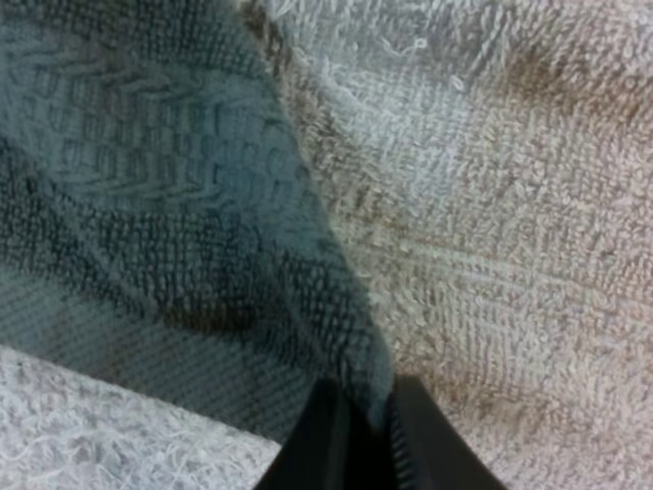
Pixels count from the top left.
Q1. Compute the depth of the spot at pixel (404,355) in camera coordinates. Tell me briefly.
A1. In camera coordinates, the spot at pixel (404,355) has a depth of 14.4cm.

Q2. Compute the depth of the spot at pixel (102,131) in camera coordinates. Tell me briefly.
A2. In camera coordinates, the spot at pixel (102,131) has a depth of 12.5cm.

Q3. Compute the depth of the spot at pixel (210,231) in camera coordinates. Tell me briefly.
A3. In camera coordinates, the spot at pixel (210,231) has a depth of 13.0cm.

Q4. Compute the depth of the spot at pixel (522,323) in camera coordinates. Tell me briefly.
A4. In camera coordinates, the spot at pixel (522,323) has a depth of 14.2cm.

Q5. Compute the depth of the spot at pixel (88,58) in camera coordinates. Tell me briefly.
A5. In camera coordinates, the spot at pixel (88,58) has a depth of 12.3cm.

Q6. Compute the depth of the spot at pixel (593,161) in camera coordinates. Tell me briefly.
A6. In camera coordinates, the spot at pixel (593,161) has a depth of 13.5cm.

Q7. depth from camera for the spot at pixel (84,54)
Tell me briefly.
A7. The spot at pixel (84,54) has a depth from the camera of 12.3cm.

